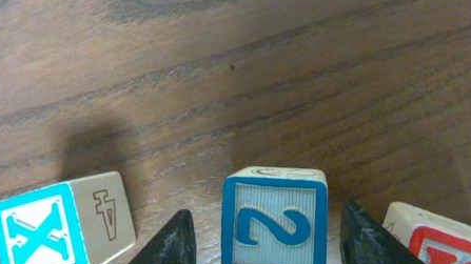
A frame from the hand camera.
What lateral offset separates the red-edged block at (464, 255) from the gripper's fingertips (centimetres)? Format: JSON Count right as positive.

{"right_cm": 5.4}

